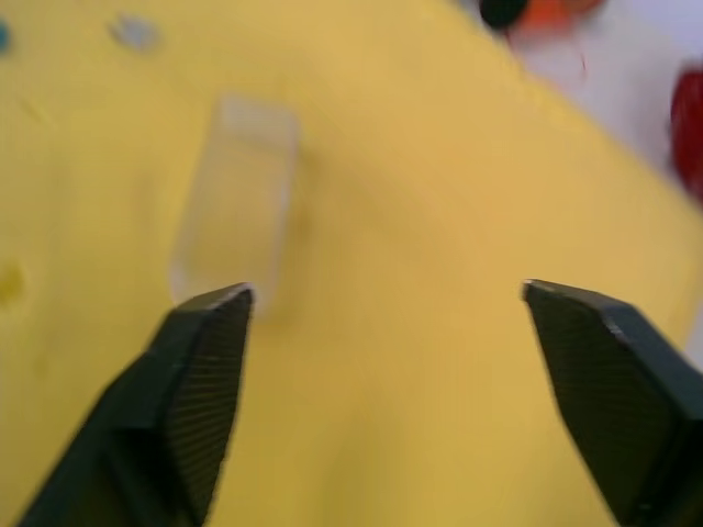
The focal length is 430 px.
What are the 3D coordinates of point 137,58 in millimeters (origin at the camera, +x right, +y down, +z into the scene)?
(-108, -102, 216)

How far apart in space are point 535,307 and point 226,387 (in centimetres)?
6.9

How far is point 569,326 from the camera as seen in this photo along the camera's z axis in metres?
0.08

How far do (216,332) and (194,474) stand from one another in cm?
2.3

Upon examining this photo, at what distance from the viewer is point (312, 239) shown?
184 mm

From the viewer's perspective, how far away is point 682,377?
61 millimetres

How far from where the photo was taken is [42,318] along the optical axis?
0.15 m

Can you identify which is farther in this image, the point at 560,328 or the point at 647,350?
the point at 560,328

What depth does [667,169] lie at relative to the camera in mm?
331

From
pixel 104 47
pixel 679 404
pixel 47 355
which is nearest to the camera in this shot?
pixel 679 404

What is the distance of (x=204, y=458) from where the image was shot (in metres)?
0.07

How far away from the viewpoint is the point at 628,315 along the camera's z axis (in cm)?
7.1

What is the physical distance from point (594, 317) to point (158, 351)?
0.07 metres

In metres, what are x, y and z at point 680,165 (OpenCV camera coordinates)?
(0.255, -0.073, 0.326)

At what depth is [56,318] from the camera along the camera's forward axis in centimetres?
14.9

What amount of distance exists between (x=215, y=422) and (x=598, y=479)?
0.221 ft

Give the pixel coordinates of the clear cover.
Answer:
(236, 198)

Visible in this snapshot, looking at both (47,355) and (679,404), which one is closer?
(679,404)
